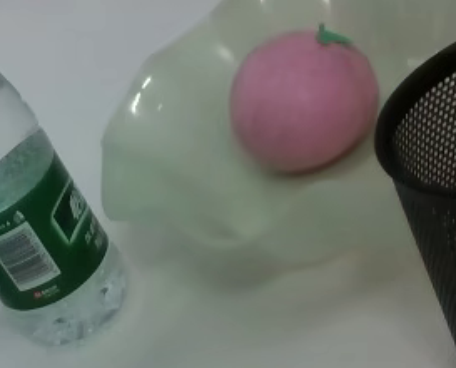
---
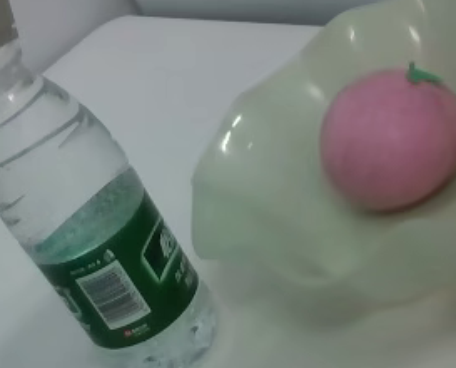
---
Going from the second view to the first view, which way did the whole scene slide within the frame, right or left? left
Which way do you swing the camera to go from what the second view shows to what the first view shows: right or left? right
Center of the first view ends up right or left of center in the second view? right
